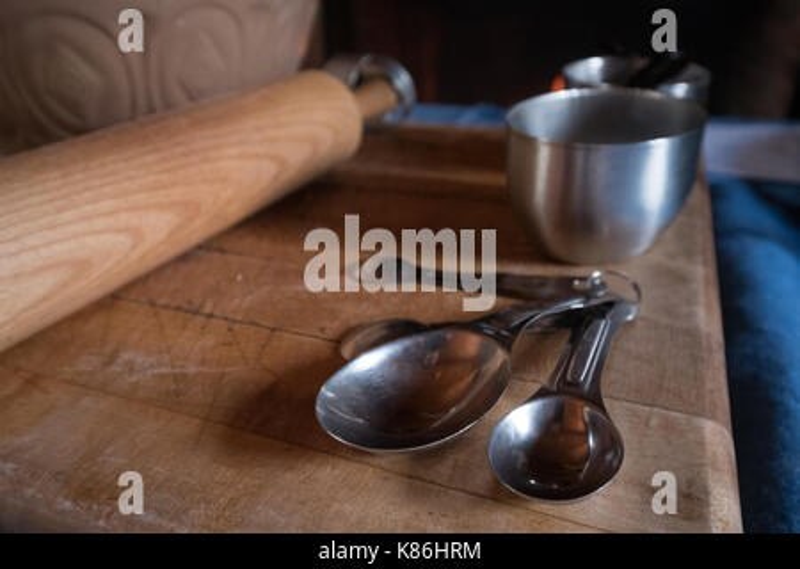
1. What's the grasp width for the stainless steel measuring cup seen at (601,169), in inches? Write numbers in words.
Three inches.
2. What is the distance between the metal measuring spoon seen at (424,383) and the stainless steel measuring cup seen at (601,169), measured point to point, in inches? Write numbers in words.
Four inches.
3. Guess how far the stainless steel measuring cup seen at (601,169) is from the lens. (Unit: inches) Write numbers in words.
Fifteen inches.
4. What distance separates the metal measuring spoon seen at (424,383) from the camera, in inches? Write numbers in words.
Thirteen inches.
